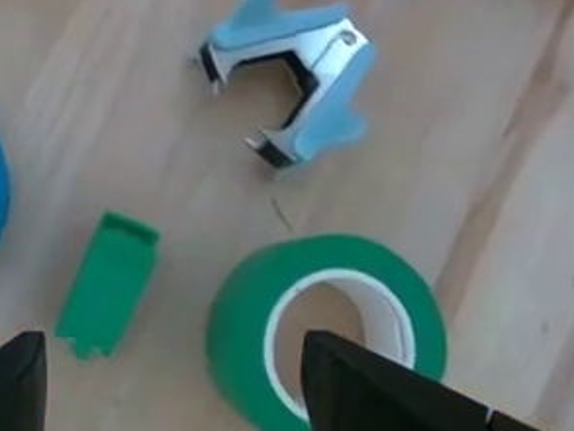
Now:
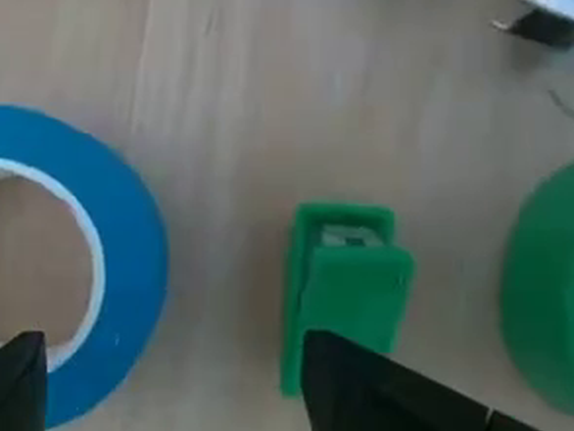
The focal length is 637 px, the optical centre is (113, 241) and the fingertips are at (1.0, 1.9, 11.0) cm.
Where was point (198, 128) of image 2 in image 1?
[58, 142]
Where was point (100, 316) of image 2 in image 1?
out of view
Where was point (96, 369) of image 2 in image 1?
out of view
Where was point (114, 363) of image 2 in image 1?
out of view
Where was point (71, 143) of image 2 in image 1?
out of view
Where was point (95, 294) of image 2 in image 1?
out of view
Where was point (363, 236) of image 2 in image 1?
[135, 240]
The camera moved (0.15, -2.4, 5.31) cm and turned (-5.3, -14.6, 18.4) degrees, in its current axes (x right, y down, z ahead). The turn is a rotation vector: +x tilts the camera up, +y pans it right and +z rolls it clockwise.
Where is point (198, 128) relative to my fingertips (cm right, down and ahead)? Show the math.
Same point in image 1: (58, 142)
Lens distortion: small
With the camera's turn undone = (58, 142) rotated by (5.3, 14.6, -18.4) degrees = (180, 78)
Disparity in y = 78 - 128 = -50 px
Pixels from centre = 78 - 241 = -163 px
Depth = (focal length * move down - pixels from centre * move ahead) / disparity = (637 * (-2.4) - (-163) * 5.31) / (-50) = (-1528.8 - (-865.53)) / (-50) = -663.27 / (-50) = 13.3 cm
Right of the camera = (x - centre x) * depth / focal length = (198 - 113) * 13.3 / 637 = 1.8 cm
Down from the camera = (y - centre y) * depth / focal length = (128 - 241) * 13.3 / 637 = -2.4 cm
From the fingertips = (right, down, depth) - fingertips = (1.8, -2.4, 13.3) - (1.0, 1.9, 11.0) = (0.8, -4.3, 2.3) cm
Is that point where the fingertips would close? no
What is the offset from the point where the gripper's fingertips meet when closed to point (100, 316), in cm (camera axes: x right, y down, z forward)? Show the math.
Same point in image 1: out of view, so can't triangulate
Depth ~ 11.3 cm
Right of the camera = (x - centre x) * depth / focal length = (100 - 113) * 11.3 / 637 = -0.2 cm
Down from the camera = (y - centre y) * depth / focal length = (316 - 241) * 11.3 / 637 = 1.3 cm
From the fingertips = (right, down, depth) - fingertips = (-0.2, 1.3, 11.3) - (1.0, 1.9, 11.0) = (-1.2, -0.6, 0.3) cm
Is that point where the fingertips would close? maybe
